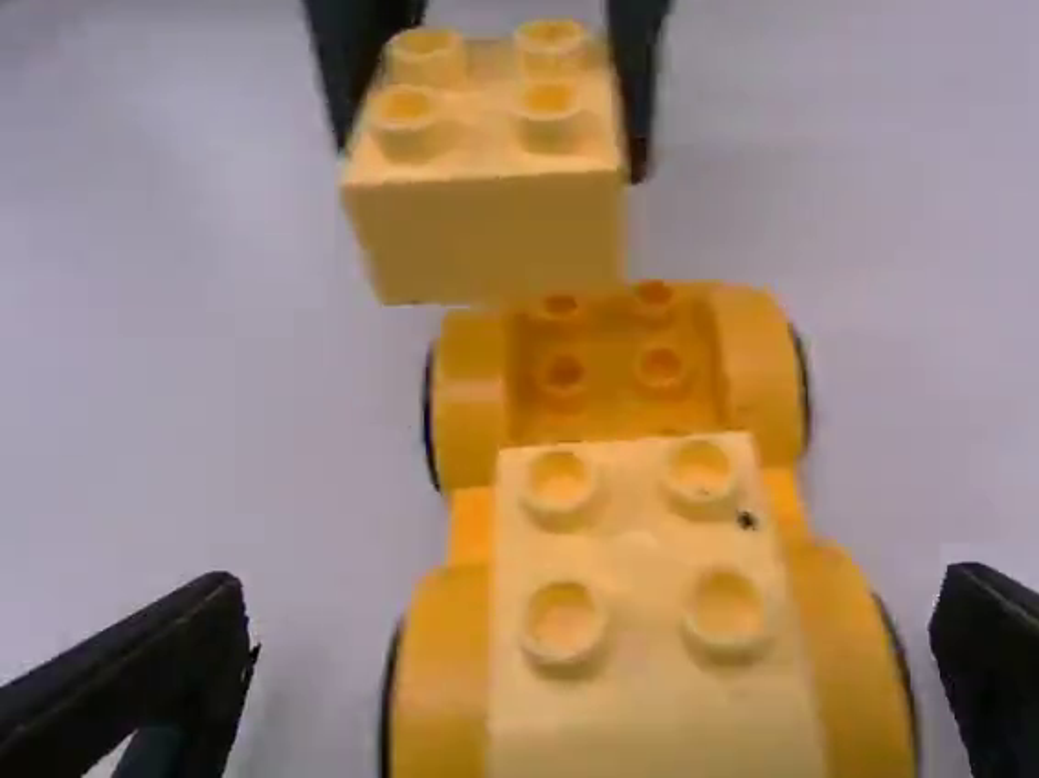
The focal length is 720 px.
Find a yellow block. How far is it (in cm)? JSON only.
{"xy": [647, 644], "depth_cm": 7.0}
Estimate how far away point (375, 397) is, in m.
0.15
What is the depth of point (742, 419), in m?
0.11
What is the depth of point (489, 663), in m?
0.07
